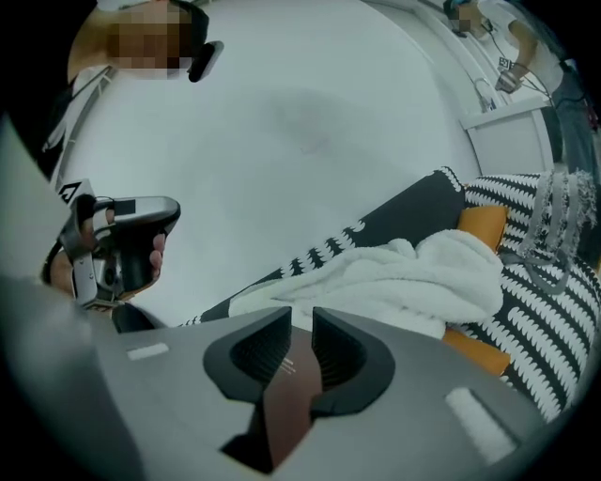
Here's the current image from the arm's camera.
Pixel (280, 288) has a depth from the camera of 38.0cm.
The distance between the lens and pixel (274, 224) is 46.6cm.
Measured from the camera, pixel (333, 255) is 41.2cm away.
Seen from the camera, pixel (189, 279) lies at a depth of 48.0cm.
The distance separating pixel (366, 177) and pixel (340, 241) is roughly 24.9cm.
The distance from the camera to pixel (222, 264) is 47.8cm.
